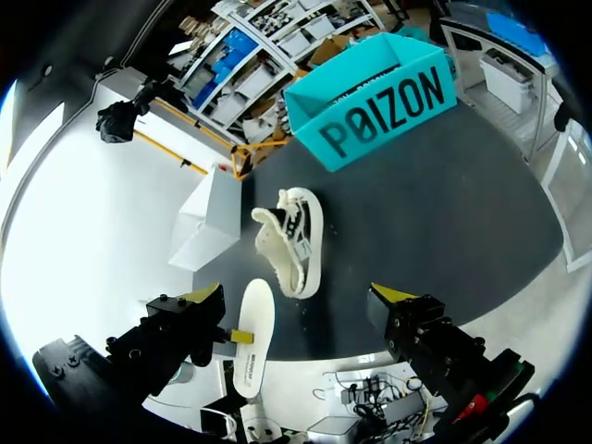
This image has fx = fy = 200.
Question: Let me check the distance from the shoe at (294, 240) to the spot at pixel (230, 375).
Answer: Just about 172.1 cm.

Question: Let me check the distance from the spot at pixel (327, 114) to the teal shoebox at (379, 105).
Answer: Just about 11.1 cm.

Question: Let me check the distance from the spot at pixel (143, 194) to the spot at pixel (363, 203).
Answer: Just about 195.8 cm.

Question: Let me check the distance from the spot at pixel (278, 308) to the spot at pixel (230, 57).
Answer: Just about 229.9 cm.

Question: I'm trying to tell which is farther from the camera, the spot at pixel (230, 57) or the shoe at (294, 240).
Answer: Looks like the spot at pixel (230, 57).

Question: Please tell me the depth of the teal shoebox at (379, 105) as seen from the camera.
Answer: About 32.1 cm from the camera.

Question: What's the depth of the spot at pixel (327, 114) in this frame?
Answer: It's roughly 34.0 cm from the lens.

